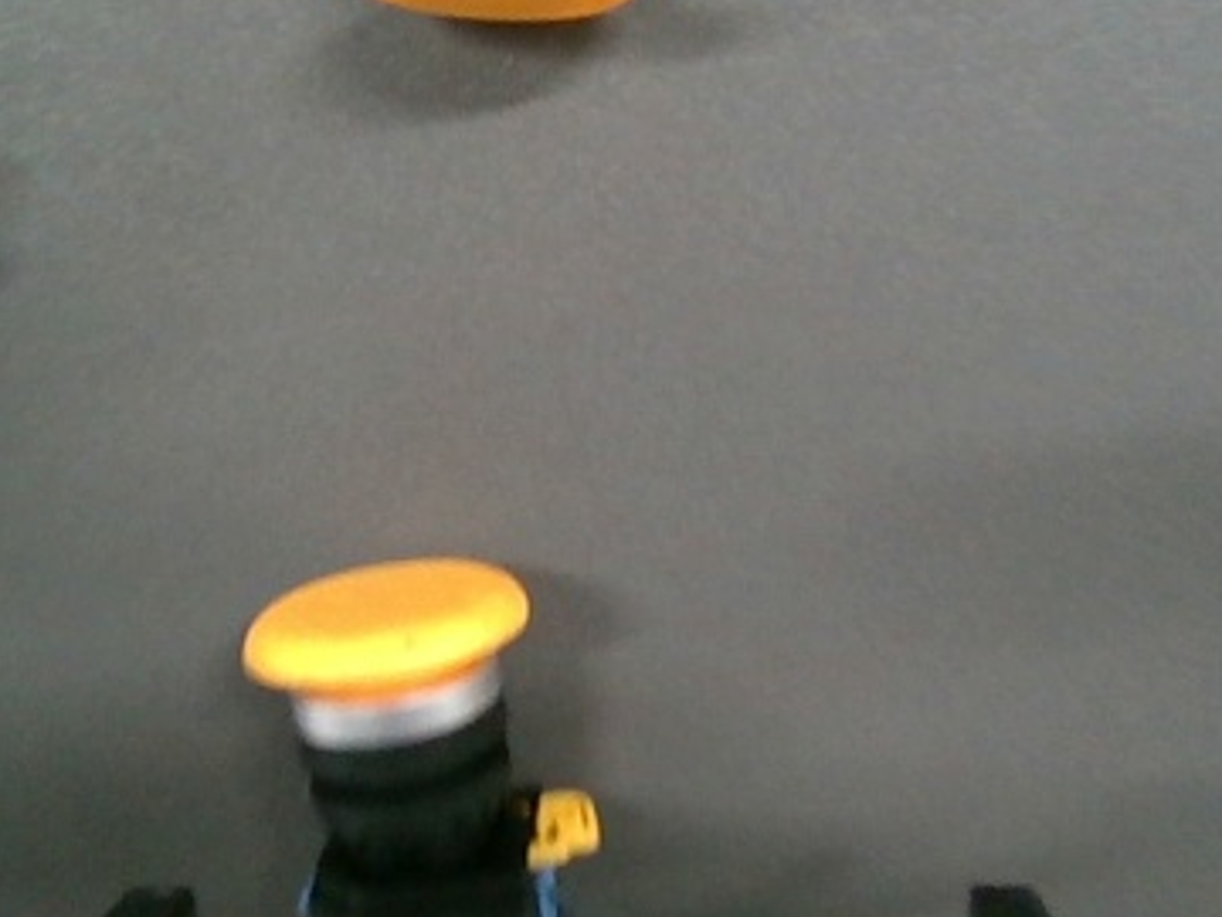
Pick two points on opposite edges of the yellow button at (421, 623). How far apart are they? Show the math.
Real size ≈ 3.9 cm
Opposite edges: (242, 654), (526, 606)
Size in pixels = sqrt((526 - 242)^2 + (654 - 606)^2) = 288 px
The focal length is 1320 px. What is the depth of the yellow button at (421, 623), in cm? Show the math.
Depth = focal length * real size / size in pixels = 1320 * 3.9 / 288 = 17.9 cm
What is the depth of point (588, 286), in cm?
19.5
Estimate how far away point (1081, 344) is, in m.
0.196
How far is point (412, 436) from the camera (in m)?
0.199
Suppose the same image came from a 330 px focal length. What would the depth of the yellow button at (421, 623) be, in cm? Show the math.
Depth = focal length * real size / size in pixels = 330 * 3.9 / 288 = 4.5 cm
